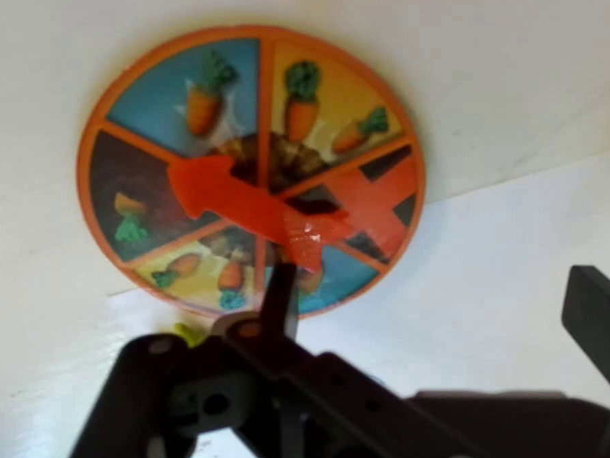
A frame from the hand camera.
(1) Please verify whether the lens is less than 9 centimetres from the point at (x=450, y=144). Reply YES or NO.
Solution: NO
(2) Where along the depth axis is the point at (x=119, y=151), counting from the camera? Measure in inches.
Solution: Approximately 5.3 inches
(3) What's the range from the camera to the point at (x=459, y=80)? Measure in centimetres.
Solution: Approximately 13.2 centimetres
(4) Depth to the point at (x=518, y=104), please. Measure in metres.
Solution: Approximately 0.137 metres
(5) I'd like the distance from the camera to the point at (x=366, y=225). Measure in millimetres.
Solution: Approximately 152 millimetres
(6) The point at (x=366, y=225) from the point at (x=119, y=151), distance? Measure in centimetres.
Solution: Approximately 7.2 centimetres
